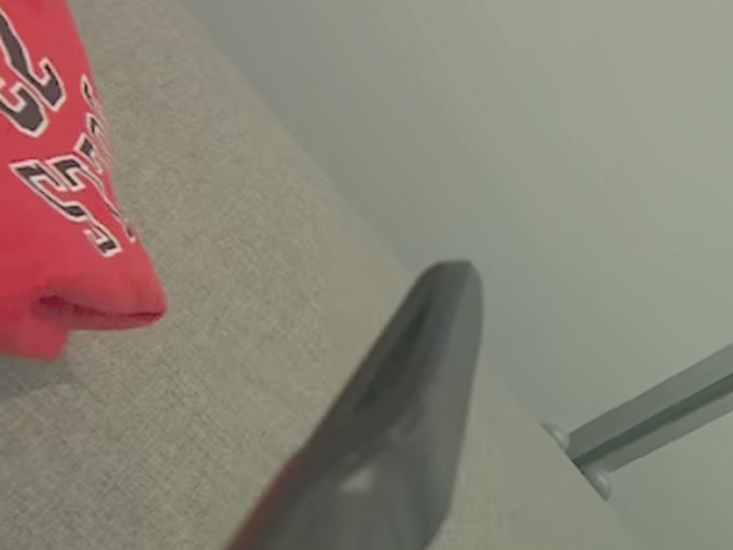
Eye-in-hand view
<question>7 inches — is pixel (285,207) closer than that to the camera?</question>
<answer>No</answer>
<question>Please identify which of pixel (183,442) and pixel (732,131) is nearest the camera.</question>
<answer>Pixel (183,442)</answer>
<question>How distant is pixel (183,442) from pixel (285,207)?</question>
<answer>5.5 inches</answer>
